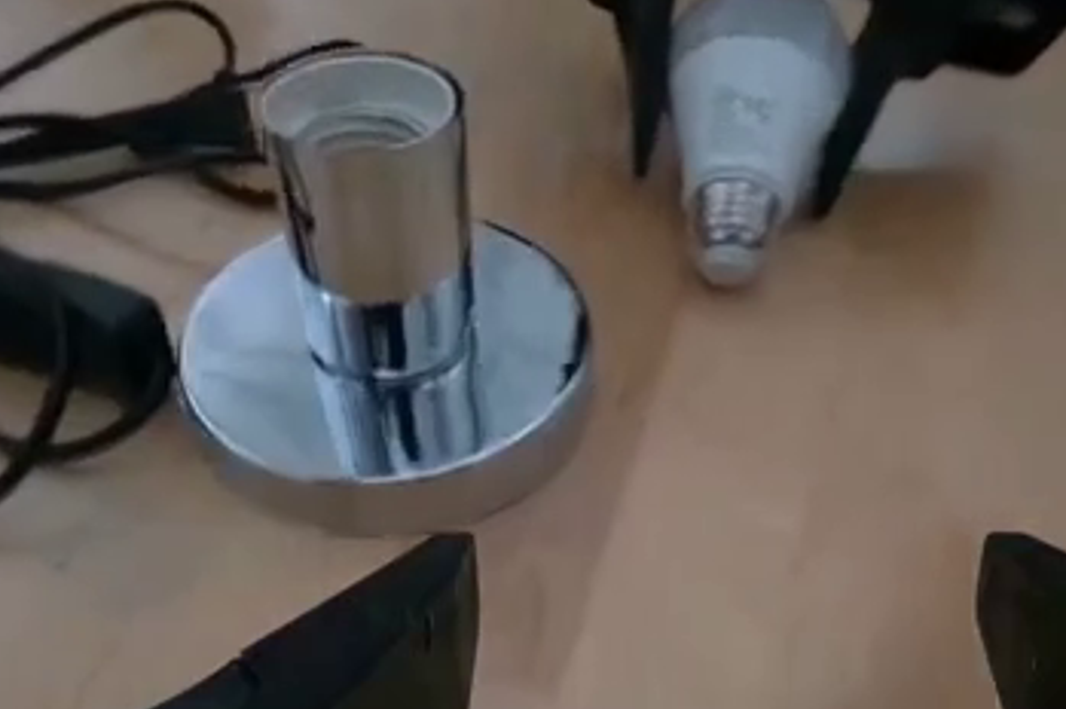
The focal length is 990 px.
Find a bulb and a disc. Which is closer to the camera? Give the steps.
Bulb: at (755, 77), depth ~ 28.1 cm
Disc: at (529, 383), depth ~ 23.3 cm
Depths: 23.3 < 28.1
Answer: disc
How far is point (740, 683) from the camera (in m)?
0.20
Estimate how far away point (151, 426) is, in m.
0.24
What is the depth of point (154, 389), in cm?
23.4
